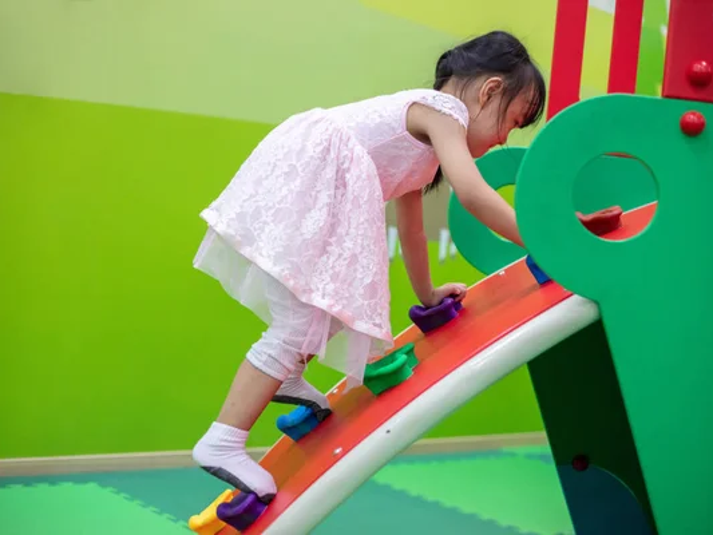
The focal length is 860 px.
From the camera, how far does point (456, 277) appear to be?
223cm

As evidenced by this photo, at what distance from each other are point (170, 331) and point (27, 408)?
338 mm

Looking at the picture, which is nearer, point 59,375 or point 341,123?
point 341,123

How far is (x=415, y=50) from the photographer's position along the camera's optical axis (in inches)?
83.8

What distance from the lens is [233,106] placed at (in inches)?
77.2

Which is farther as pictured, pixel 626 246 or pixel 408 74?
pixel 408 74

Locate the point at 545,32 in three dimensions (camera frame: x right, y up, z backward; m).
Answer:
(0.50, 0.62, -2.27)

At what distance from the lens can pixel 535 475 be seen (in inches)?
78.2

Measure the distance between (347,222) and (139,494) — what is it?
913 millimetres

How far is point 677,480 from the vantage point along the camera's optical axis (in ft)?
3.13

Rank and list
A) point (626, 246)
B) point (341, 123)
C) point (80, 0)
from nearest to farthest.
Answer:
point (626, 246) → point (341, 123) → point (80, 0)

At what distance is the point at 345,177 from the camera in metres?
1.10

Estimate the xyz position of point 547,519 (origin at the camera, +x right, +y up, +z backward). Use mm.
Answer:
(364, -480, -1642)

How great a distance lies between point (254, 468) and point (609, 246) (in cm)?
49

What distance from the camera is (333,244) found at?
107 centimetres

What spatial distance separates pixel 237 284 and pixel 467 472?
104 cm

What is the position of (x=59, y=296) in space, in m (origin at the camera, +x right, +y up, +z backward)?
(-0.63, -0.06, -1.84)

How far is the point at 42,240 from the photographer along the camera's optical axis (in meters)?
1.82

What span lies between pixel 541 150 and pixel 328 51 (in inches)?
47.8

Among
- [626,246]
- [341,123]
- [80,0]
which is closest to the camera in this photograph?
[626,246]

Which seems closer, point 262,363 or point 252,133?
point 262,363

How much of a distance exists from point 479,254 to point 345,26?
2.66ft

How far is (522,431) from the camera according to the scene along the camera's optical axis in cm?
233
